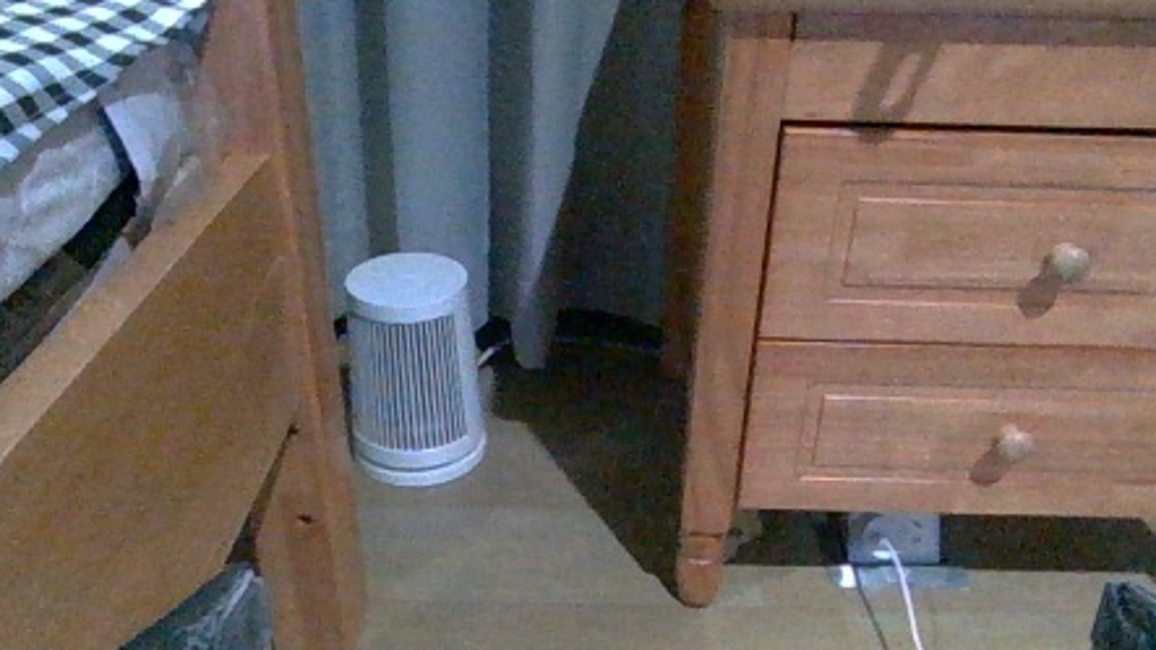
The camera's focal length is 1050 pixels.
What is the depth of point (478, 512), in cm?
95.0
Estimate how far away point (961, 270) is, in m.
0.689
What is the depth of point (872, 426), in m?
0.764
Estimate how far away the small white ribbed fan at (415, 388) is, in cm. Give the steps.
Actual size ≈ 21.1 cm
Endpoints: (407, 253), (421, 483)
Apparent size = sqrt((421 - 407)^2 + (483 - 253)^2) = 230 px
Distance from the camera = focal length * actual size / apparent size = 1050 * 21.1 / 230 = 96.3 cm
